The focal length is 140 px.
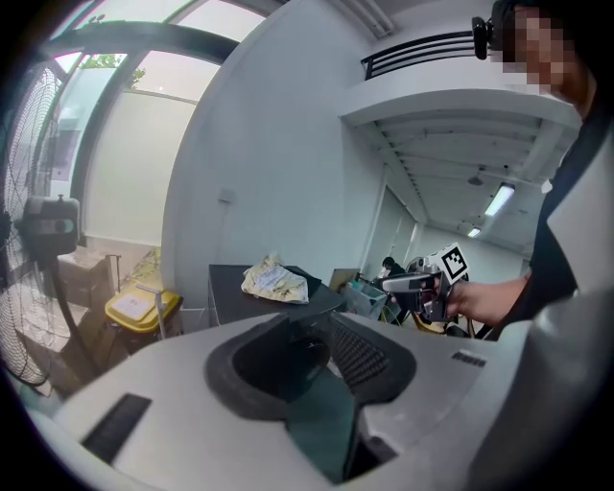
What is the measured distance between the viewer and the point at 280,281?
636mm

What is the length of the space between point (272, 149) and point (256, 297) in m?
1.039

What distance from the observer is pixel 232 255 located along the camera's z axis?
100.2 cm

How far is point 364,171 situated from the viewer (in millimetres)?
1702

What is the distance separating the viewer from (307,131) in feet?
3.559

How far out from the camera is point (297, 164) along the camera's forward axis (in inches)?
44.44

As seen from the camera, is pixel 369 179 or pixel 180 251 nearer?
pixel 180 251

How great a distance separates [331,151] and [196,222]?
1.356m

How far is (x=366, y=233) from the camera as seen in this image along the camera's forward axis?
2102 mm

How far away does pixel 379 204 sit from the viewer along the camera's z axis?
6.898 ft

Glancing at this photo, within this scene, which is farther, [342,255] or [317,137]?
[342,255]

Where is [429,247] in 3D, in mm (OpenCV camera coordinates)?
(4264, 125, 4180)

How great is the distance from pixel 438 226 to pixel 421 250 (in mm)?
1115

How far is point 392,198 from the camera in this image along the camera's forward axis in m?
2.803

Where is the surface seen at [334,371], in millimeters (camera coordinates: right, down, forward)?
(236, 1139, 1027)

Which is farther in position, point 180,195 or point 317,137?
point 317,137

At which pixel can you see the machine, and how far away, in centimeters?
[240, 288], 57.9 centimeters

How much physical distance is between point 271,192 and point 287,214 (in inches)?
9.08
